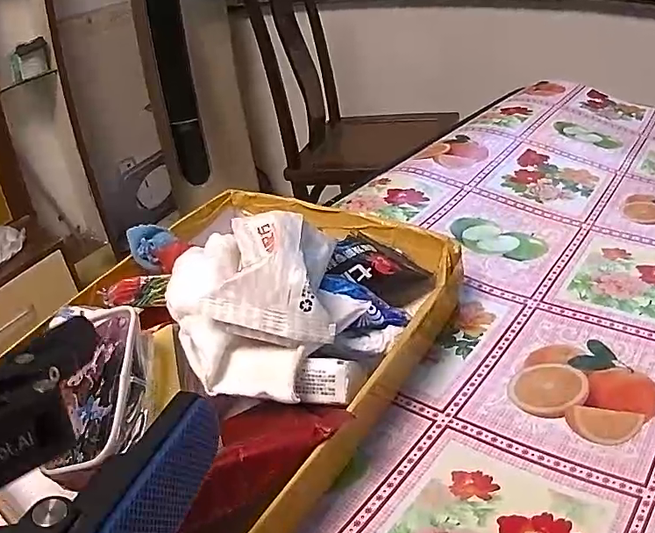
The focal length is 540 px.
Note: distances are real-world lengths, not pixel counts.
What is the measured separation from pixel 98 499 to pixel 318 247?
0.850 feet

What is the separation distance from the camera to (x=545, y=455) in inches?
10.29

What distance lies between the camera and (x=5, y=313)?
1517 mm

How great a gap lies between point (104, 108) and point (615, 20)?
1877mm

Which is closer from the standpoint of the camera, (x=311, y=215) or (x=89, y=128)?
(x=311, y=215)

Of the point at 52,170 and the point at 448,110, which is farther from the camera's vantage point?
the point at 52,170

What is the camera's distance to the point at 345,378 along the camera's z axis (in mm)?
268

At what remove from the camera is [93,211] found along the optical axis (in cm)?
204.1

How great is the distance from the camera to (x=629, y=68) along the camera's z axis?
1.202 metres

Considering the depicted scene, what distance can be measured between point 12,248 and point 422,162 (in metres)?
1.583

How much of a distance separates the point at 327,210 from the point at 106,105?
193.7cm

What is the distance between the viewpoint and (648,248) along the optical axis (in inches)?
15.54

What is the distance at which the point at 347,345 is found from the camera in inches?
11.44

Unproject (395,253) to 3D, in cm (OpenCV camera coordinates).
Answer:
(5.0, -1.0, 39.9)

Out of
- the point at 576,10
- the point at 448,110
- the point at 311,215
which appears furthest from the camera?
the point at 448,110

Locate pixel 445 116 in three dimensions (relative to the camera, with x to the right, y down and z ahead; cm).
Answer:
(35.4, -45.9, 157.8)

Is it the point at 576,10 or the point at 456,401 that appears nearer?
the point at 456,401

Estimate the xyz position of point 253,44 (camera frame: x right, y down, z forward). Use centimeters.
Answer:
(-32.8, -88.8, 206.0)

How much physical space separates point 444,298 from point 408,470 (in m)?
0.115

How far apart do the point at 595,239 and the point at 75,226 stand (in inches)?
83.10

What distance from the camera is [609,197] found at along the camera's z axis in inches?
18.77

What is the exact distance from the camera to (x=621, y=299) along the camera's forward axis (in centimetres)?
34.9

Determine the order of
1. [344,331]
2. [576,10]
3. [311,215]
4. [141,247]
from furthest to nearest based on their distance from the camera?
[576,10] > [311,215] > [141,247] > [344,331]
